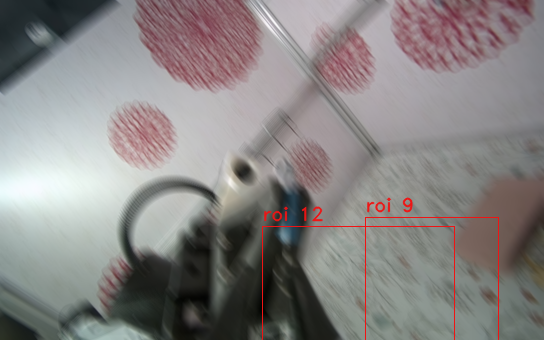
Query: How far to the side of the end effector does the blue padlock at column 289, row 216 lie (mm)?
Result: 12 mm to the right
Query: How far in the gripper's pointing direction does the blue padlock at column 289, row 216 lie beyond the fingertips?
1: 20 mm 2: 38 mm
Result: 1: 20 mm
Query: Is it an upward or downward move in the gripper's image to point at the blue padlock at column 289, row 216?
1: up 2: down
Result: 1: up
